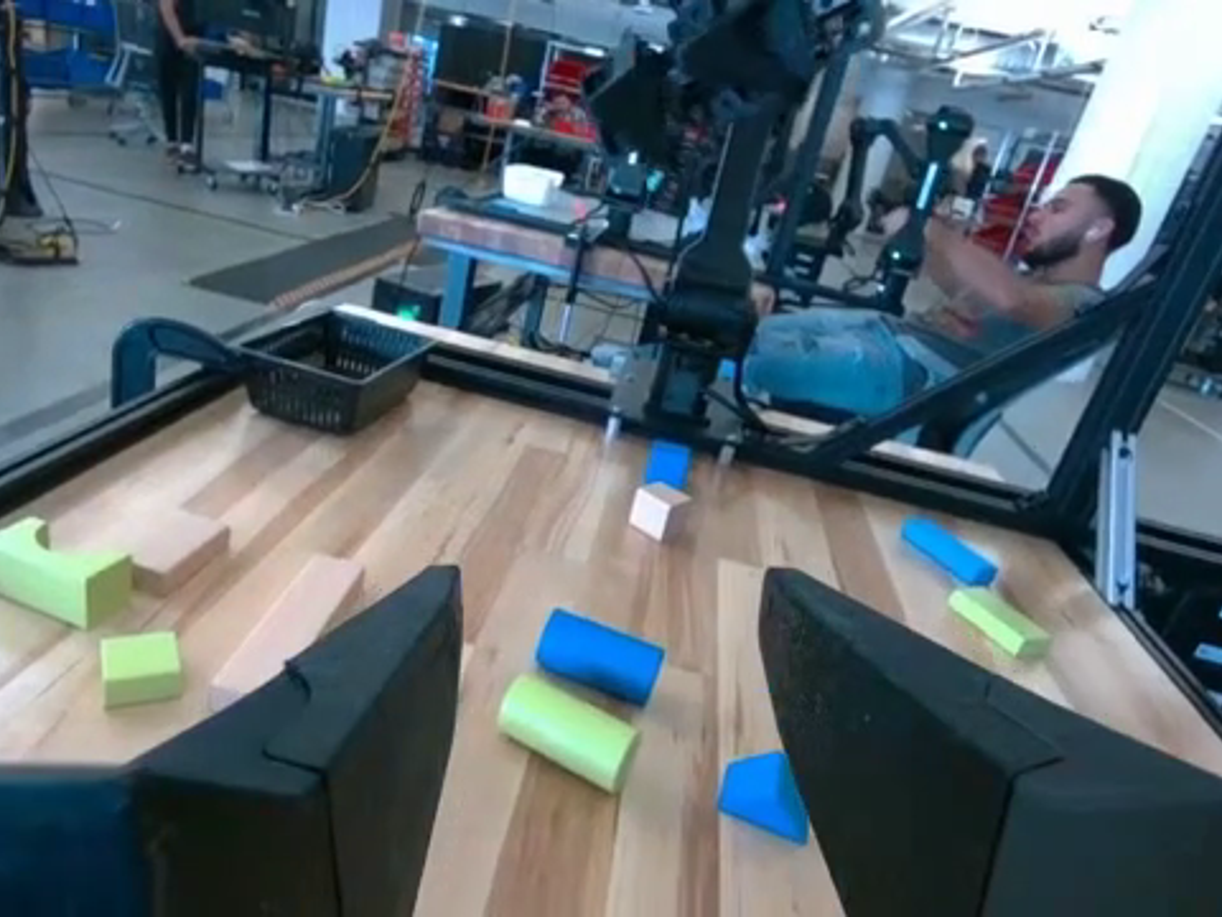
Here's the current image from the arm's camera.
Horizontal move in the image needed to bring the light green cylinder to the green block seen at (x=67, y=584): left.
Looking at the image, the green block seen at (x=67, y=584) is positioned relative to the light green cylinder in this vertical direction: up.
